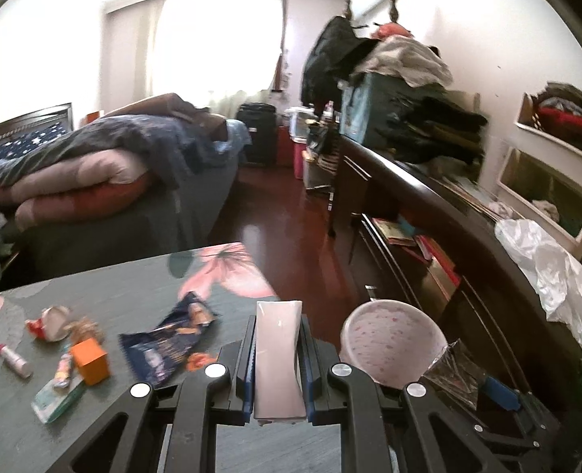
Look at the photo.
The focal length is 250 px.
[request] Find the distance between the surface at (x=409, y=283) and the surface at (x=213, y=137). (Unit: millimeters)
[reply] 898mm.
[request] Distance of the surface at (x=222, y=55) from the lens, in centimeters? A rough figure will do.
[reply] 227cm.
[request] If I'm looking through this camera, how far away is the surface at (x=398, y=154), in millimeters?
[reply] 729mm.
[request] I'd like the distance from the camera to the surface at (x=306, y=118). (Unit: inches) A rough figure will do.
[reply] 85in.
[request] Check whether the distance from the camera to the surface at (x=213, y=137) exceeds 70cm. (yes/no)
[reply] Yes.
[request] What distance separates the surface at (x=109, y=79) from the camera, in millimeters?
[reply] 2086mm.
